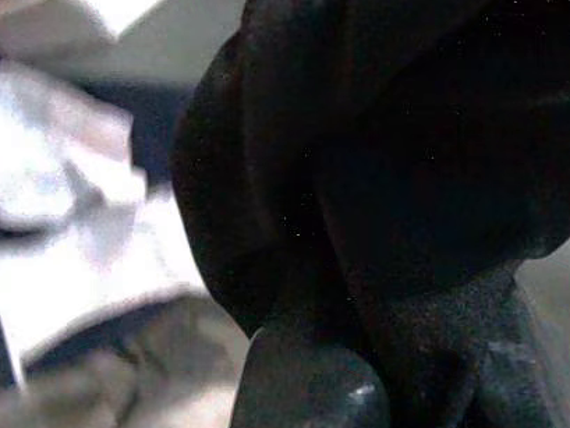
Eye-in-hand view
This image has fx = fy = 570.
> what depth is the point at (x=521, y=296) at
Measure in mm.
around 66 millimetres
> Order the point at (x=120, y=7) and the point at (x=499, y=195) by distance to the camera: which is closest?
the point at (x=499, y=195)
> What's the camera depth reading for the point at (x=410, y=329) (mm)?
around 60 millimetres
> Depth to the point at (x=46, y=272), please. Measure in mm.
around 517 millimetres
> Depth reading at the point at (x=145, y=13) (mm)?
around 1024 millimetres
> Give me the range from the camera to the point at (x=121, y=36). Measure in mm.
around 980 millimetres
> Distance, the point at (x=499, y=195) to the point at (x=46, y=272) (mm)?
around 513 millimetres
